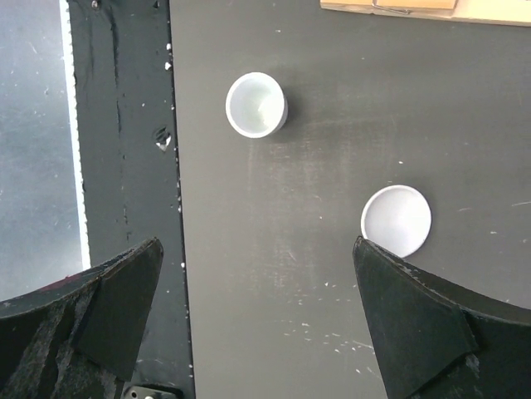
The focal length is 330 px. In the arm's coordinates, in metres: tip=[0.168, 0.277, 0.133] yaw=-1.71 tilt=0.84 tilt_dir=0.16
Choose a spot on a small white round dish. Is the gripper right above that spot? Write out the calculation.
Small white round dish: pixel (397, 214)
Going straight down, the gripper lands at: (306, 215)
Gap right in the image ~ 0.068 m
Gap up in the image ~ 0.005 m
Image right, in the arm's axes = (cos(yaw), sin(yaw)) = (cos(-1.71), sin(-1.71)) = (-0.139, -0.990)
Image up, in the arm's axes = (-sin(yaw), cos(yaw)) = (0.990, -0.139)
Move = gap right * image right + gap up * image up = 0.068 * (-0.139, -0.990) + 0.005 * (0.990, -0.139) = (-0.005, -0.068) m
Goal = tip + move = (0.168, 0.277) + (-0.005, -0.068) = (0.163, 0.209) m
Distance to move = sqrt((-0.005)**2 + (-0.068)**2) = 0.068 m
Lined up (within 0.02 m)? 0.068 >= 0.02, so no
